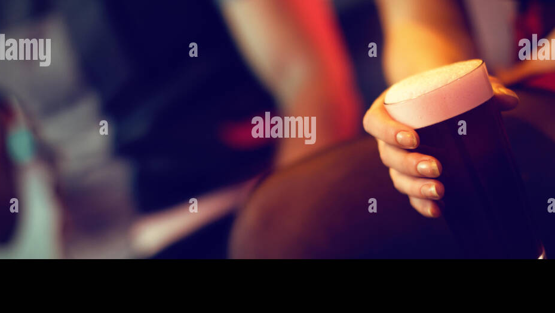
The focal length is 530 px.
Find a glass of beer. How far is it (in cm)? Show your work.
Position in the image: (469, 158)
Endpoints: (431, 71), (513, 258)
Size in the image = √((513 − 431)² + (258 − 71)²) = 204 px
Real size ≈ 14.8 cm
Distance = focal length × real size / size in the image = 530 × 14.8 / 204 = 38.5 cm
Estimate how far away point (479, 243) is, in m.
0.41
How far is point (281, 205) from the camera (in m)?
0.50
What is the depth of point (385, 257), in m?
0.45
